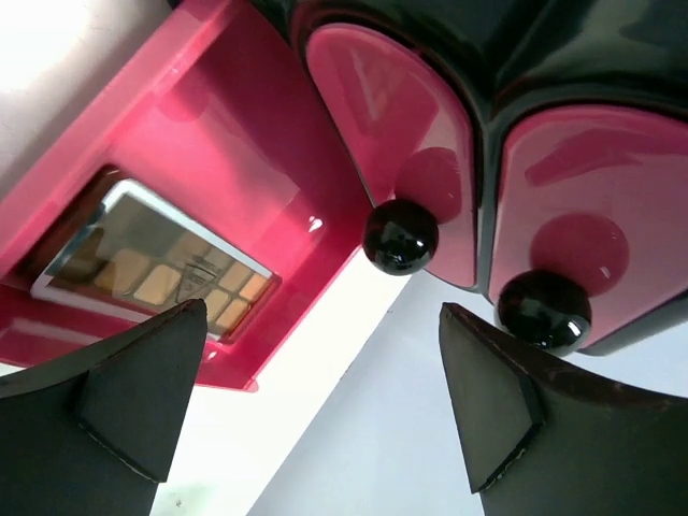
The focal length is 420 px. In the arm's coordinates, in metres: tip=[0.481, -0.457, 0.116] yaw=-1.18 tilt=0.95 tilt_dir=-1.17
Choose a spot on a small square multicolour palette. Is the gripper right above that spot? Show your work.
Small square multicolour palette: pixel (140, 258)
Spot straight below the gripper: (183, 224)
Gap right in the picture ≈ -0.022 m
Gap up in the picture ≈ -0.003 m
Picture right, in the arm's axes = (cos(yaw), sin(yaw)) = (cos(-1.18), sin(-1.18)) = (0.381, -0.925)
Picture up, in the arm's axes = (-sin(yaw), cos(yaw)) = (0.925, 0.381)
Move = gap right · picture right + gap up · picture up = -0.022 · (0.381, -0.925) + (-0.003) · (0.925, 0.381) = (-0.011, 0.019) m
New position = tip + move = (0.481, -0.457) + (-0.011, 0.019) = (0.470, -0.438) m
Length of the move = √((-0.011)² + 0.019²) = 0.022 m
Lined up (within 0.02 m)? 0.022 ≥ 0.02, so no
